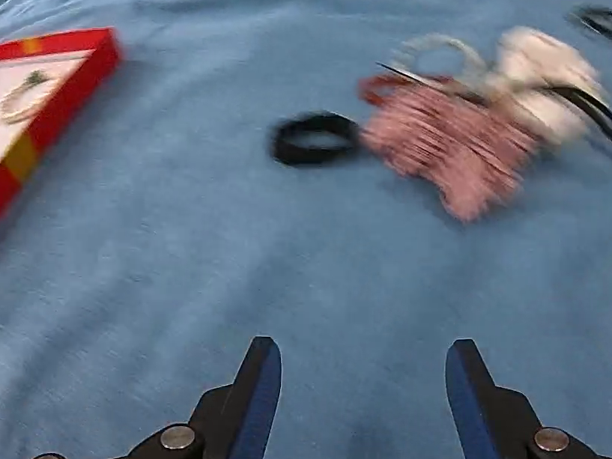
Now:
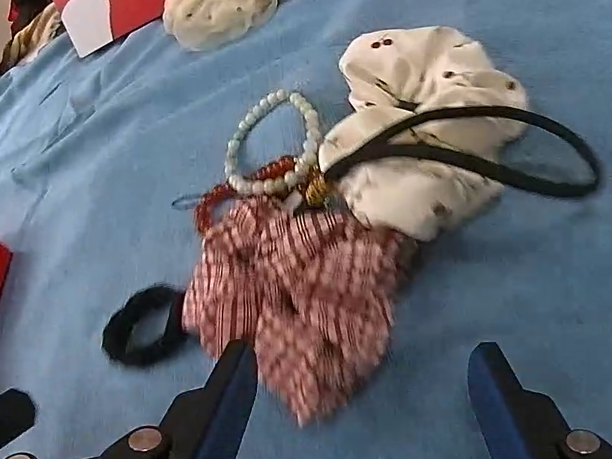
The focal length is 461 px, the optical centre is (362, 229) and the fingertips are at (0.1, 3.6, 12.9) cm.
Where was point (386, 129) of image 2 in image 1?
[538, 85]
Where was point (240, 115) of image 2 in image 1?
[402, 40]
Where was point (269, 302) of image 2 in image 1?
[453, 142]
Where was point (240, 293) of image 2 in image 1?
[426, 131]
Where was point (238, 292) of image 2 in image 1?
[425, 130]
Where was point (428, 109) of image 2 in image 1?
[566, 86]
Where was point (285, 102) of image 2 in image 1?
[451, 44]
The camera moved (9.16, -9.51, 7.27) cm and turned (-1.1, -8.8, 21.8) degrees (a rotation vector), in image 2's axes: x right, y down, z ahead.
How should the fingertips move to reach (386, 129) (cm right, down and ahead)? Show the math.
Match in image 1: (538, 85)
Lens distortion: too large to triangulate
Depth by eye: about 15.1 cm
Right of the camera = (x - centre x) * depth / focal length = (386 - 362) * 15.1 / 461 = 0.8 cm
Down from the camera = (y - centre y) * depth / focal length = (129 - 229) * 15.1 / 461 = -3.3 cm
From the fingertips = (right, down, depth) - fingertips = (0.8, -3.3, 15.1) - (0.1, 3.6, 12.9) = (0.7, -6.9, 2.2) cm
Between the fingers? no
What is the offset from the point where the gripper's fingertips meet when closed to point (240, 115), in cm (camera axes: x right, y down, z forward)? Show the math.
Match in image 1: (402, 40)
Lens distortion: small
With the camera's turn undone = (402, 40) rotated by (1.1, 8.8, -21.8) degrees = (396, 12)
Parallax in x = 396 - 240 = 156 px
Pixels from centre = 396 - 362 = 34 px
Depth = (focal length * move right - pixels from centre * move ahead) / parallax = (461 * 9.16 - 34 * 7.27) / 156 = (4222.76 - 247.18) / 156 = 3975.58 / 156 = 25.5 cm
Right of the camera: about -7.0 cm
Down from the camera: about -6.6 cm
From the fingertips = (right, down, depth) - fingertips = (-7.0, -6.6, 25.5) - (0.1, 3.6, 12.9) = (-7.1, -10.2, 12.6) cm
Between the fingers? no
